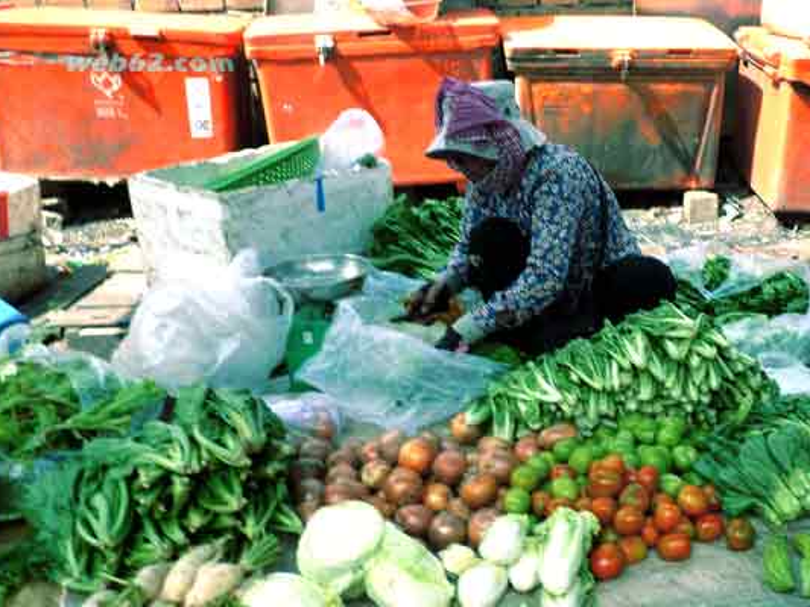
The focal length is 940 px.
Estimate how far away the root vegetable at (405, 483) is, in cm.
274.6
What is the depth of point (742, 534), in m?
2.61
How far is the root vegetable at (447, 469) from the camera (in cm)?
282.8
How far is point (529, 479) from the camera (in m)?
2.74
